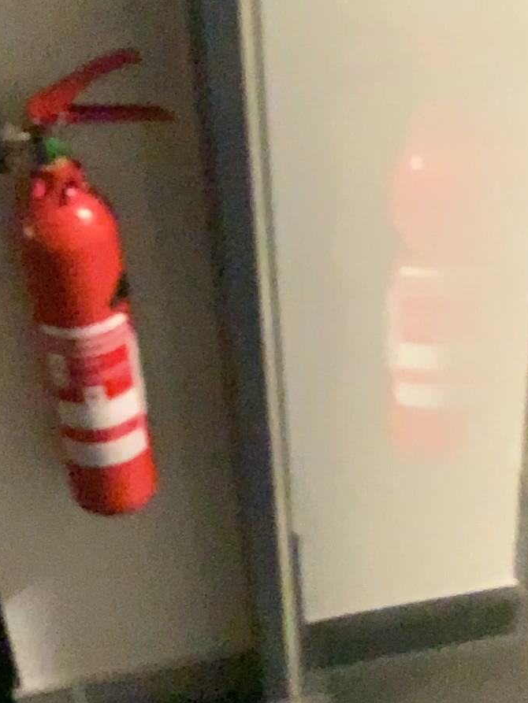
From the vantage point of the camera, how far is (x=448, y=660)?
180 centimetres

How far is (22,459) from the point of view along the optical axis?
56.7 inches

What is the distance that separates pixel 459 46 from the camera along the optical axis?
1281 mm

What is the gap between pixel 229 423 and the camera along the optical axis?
4.82 ft

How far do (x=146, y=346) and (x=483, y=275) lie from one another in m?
0.40

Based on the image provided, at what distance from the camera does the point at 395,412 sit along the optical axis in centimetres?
152

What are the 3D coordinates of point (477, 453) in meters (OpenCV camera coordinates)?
(0.28, 0.13, 1.62)

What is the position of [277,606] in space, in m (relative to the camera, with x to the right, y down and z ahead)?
(0.02, 0.32, 1.53)

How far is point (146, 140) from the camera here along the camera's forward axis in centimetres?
125

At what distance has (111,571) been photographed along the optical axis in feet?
5.15

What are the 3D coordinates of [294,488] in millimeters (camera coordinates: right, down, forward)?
(36, 164, 1476)

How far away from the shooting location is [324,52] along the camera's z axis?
125 centimetres

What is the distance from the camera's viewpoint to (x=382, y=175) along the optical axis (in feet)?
4.39

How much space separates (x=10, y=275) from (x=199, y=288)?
22cm
